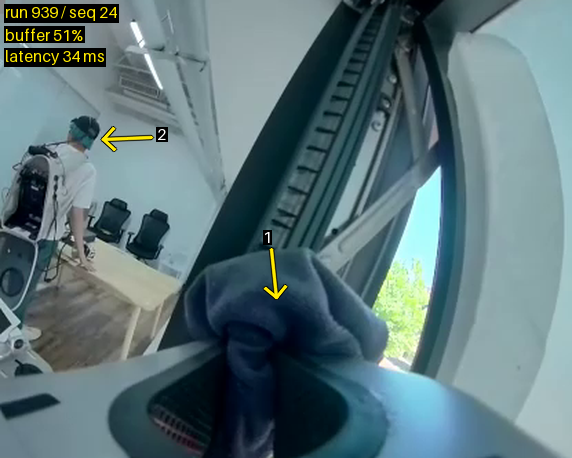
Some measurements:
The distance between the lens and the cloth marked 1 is 9 cm.
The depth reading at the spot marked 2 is 297 cm.
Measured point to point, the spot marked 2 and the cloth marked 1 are 485 cm apart.
